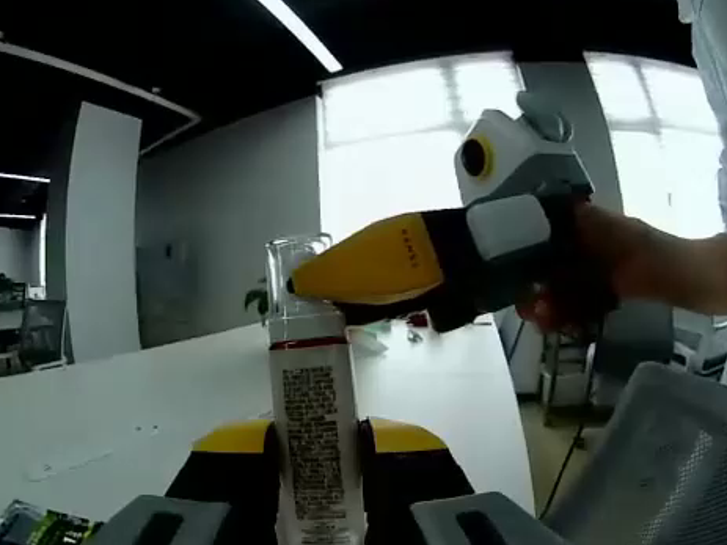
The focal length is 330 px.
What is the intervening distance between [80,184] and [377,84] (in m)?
2.718

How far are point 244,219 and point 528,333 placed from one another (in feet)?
8.361

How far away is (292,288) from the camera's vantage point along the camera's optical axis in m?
0.106

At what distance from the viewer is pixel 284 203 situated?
9.022 feet

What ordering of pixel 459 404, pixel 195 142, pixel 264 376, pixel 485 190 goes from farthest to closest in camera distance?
pixel 195 142 → pixel 264 376 → pixel 459 404 → pixel 485 190

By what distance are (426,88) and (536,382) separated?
2.409 m

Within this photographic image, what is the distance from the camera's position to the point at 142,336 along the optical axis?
322.1cm

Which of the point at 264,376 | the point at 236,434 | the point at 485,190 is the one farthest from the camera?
the point at 264,376

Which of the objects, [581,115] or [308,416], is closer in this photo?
[308,416]

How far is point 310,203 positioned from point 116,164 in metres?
1.880

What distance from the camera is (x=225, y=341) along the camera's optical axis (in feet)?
3.917

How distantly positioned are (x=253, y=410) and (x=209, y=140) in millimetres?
3285

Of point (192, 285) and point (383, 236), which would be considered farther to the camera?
point (192, 285)

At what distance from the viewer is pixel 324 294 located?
0.106 m

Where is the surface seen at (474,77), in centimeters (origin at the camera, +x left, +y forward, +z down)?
(-95.8, 227.4, -156.2)

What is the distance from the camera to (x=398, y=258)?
10.7cm

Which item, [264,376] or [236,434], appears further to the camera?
[264,376]

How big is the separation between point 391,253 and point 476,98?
2731 mm

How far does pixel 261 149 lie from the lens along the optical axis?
9.320 feet

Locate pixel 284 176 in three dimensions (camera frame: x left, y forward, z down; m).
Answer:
(0.672, 2.760, -0.838)

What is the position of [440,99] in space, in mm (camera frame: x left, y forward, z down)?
(-655, 2379, -1374)

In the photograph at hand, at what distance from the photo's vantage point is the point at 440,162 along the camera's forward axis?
2.403 metres

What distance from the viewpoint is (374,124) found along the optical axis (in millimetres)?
2560
